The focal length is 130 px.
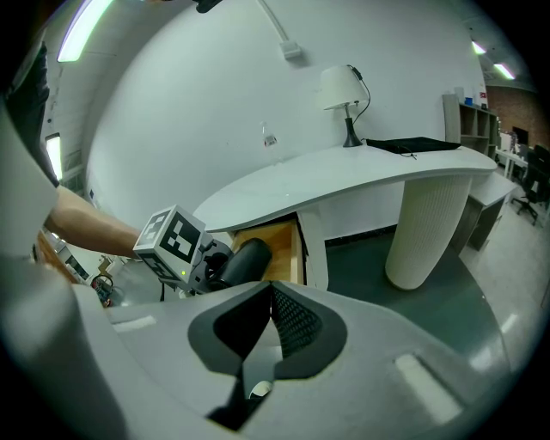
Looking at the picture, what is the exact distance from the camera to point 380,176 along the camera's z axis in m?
0.219

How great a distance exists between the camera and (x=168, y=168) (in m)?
0.818

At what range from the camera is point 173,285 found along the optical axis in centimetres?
15.5

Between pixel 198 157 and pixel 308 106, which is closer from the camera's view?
pixel 308 106

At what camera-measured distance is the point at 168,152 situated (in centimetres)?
74.9

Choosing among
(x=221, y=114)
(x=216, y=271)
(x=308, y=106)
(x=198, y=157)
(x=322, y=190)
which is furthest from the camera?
(x=198, y=157)

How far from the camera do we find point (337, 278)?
810mm

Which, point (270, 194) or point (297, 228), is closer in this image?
point (270, 194)

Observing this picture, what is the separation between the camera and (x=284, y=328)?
0.265ft

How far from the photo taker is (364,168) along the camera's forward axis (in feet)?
0.892

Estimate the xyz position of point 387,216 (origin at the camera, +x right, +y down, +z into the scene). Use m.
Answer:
(0.866, -0.013, 0.810)

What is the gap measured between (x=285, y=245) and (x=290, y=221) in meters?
0.103

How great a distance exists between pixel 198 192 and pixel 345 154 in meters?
0.985

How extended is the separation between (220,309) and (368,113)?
0.913 m

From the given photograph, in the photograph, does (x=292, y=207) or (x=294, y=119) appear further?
(x=294, y=119)

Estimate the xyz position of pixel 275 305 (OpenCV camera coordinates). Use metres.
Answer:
(0.001, 0.071, 0.094)

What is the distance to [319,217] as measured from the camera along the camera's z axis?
493mm

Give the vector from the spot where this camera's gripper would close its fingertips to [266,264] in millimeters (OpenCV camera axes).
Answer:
(-6, 30, 118)

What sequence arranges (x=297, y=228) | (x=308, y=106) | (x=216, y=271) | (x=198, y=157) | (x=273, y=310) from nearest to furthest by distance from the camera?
(x=273, y=310), (x=216, y=271), (x=297, y=228), (x=308, y=106), (x=198, y=157)

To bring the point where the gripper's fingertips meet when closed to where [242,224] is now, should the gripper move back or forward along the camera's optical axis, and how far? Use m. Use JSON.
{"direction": "forward", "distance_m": 0.148}

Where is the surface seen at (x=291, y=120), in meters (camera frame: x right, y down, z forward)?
(0.095, -0.517, 0.594)

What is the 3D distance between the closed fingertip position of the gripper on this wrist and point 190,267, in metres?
0.113

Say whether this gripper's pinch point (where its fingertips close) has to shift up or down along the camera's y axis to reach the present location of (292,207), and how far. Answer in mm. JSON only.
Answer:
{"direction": "up", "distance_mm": 73}

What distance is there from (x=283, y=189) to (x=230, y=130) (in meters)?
0.607

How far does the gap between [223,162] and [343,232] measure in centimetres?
100.0

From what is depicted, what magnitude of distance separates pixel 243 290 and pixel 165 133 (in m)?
1.157

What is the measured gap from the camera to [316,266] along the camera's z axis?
53.9cm
